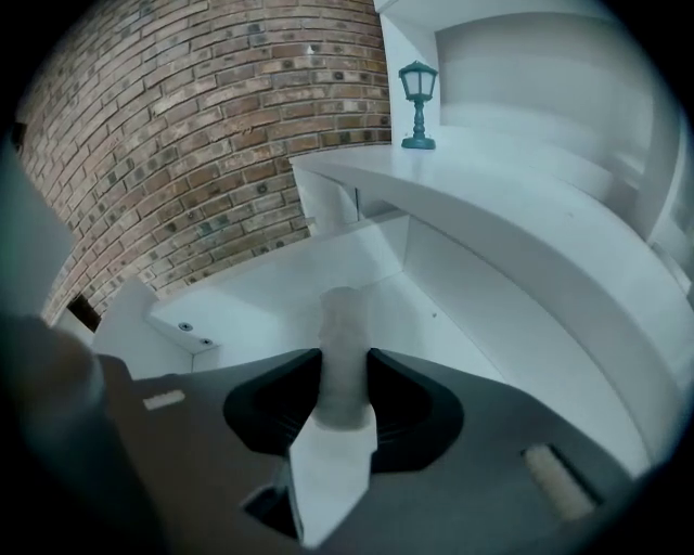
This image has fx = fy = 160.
Quick sanity check: the point at x=441, y=152 more than 10 centimeters out from the camera? Yes or no?
Answer: Yes
Say whether the open drawer at x=249, y=298 is located less than 7 centimeters from the camera that shot this. Yes or no?
Answer: No
Distance from the open drawer at x=249, y=298 to the point at x=370, y=175? Answer in a sentence.
Answer: Measured point to point, the point at x=370, y=175 and the open drawer at x=249, y=298 are 14.8 centimeters apart.
What depth would a depth sensor at the camera report for the point at x=400, y=336? Answer in a sentence.
Answer: In camera coordinates, the point at x=400, y=336 has a depth of 15.1 centimeters.
Next: the point at x=202, y=201 or the point at x=316, y=254, which is closer to the camera? Answer in a sentence.
Answer: In the depth comparison of the point at x=202, y=201 and the point at x=316, y=254, the closer one is the point at x=316, y=254.
Please tell me the depth of the point at x=370, y=175 as seen from the camera. Answer in a sentence.
Answer: The depth of the point at x=370, y=175 is 9.8 centimeters.
From where this photo was taken, how far away is the point at x=374, y=132? Answer in a sentence.
Answer: The point at x=374, y=132 has a depth from the camera of 55.2 centimeters.
